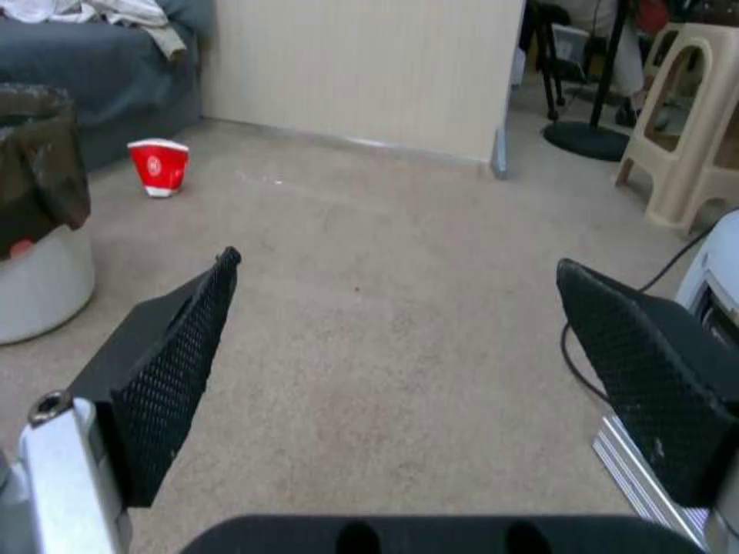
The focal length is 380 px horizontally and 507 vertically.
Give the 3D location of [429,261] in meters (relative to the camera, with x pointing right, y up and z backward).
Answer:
(0.135, 0.030, -0.852)

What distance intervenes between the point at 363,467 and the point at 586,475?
0.951 feet

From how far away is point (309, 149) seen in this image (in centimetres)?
136.0

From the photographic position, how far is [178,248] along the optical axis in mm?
814

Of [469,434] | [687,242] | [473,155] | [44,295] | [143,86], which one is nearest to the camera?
[469,434]

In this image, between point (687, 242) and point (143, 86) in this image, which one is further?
point (143, 86)

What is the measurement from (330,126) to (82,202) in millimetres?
980

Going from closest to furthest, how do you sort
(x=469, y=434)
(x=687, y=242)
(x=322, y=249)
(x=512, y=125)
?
(x=469, y=434), (x=322, y=249), (x=687, y=242), (x=512, y=125)

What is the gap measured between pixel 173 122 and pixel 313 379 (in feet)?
3.703

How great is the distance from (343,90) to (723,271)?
119.1cm

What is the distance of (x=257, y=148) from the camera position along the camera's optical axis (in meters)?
1.332

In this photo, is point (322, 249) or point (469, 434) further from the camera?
point (322, 249)

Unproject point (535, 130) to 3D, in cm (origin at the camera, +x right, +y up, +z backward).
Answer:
(80.7, 54.8, -183.3)

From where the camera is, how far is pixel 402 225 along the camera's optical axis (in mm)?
973

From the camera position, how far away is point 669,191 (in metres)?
1.057

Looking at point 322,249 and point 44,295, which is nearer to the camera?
point 44,295

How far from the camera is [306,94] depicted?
56.77 inches

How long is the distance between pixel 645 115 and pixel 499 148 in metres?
0.465

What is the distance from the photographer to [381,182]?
1176 mm

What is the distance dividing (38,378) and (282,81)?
114.2 centimetres

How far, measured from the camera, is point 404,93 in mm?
1377

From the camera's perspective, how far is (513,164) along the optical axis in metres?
1.418

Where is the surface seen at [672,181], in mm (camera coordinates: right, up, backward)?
(849, 207, -1048)
